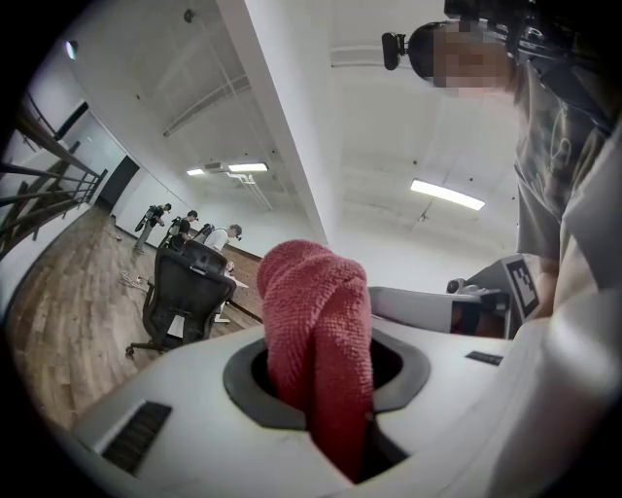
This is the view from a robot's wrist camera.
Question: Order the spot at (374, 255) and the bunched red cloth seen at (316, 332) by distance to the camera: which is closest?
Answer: The bunched red cloth seen at (316, 332).

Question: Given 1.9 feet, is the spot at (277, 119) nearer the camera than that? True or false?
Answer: False.

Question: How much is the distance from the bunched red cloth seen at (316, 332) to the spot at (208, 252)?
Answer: 3.0 feet.

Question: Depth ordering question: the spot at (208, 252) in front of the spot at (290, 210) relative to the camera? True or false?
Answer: True.

